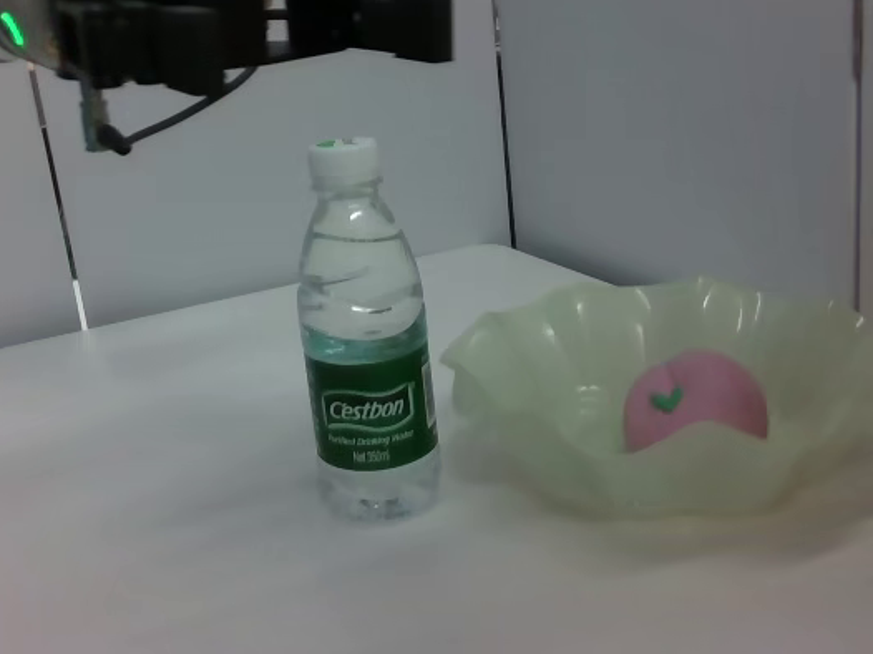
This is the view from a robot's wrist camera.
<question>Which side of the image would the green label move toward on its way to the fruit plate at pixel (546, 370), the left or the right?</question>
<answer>right</answer>
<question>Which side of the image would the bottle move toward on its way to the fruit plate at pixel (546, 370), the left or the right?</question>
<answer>right</answer>
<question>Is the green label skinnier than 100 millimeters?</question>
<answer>yes</answer>
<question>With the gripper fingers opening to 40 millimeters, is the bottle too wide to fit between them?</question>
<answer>yes</answer>
